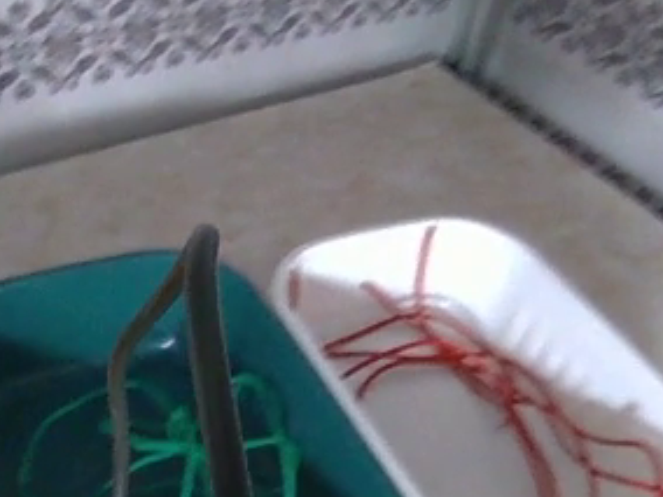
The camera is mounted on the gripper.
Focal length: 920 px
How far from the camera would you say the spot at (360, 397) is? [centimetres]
About 50.2 cm.
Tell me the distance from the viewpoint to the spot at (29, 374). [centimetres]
It's roughly 46.3 cm from the lens.
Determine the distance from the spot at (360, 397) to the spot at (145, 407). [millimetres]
Best guess: 117 mm.
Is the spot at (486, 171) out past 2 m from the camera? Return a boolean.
False
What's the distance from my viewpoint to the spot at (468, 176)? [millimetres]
About 706 mm from the camera.
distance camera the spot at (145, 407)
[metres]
It's 0.468 m away.
